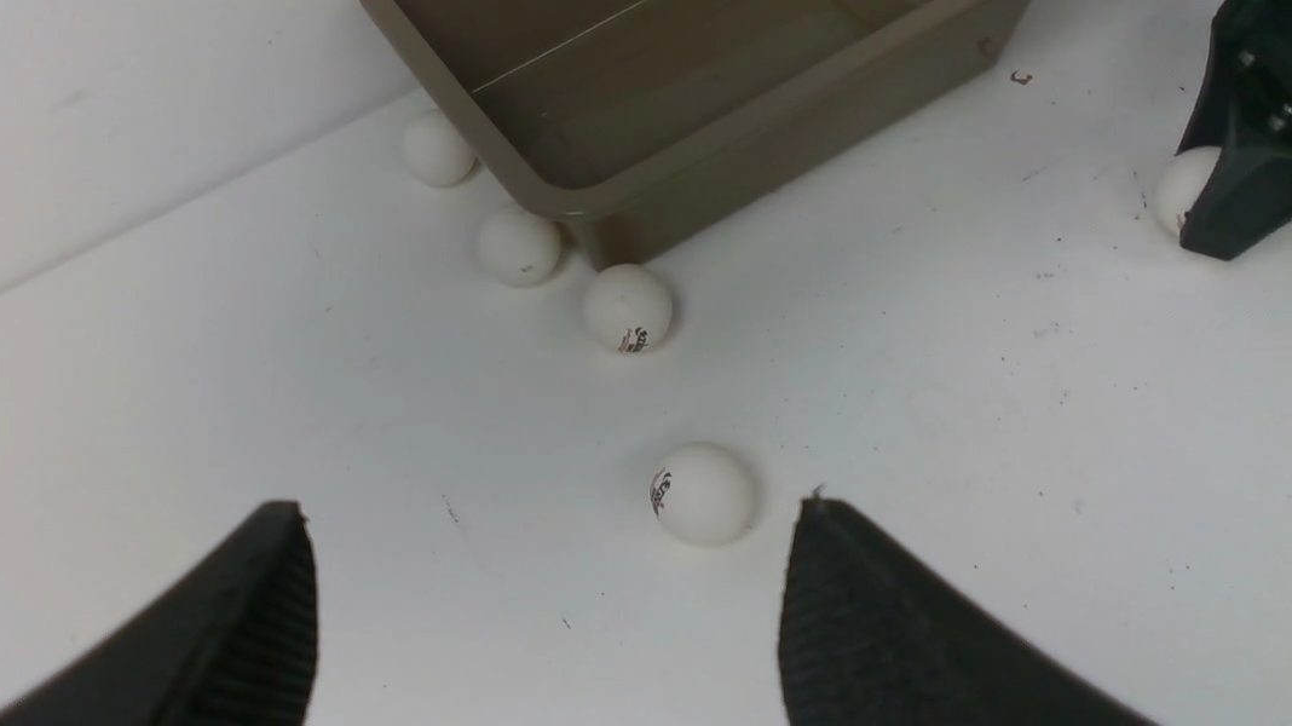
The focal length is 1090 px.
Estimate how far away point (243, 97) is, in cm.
61.0
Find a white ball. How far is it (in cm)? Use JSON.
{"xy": [703, 482], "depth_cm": 42.1}
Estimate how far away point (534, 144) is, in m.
0.601
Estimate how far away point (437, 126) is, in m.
0.569
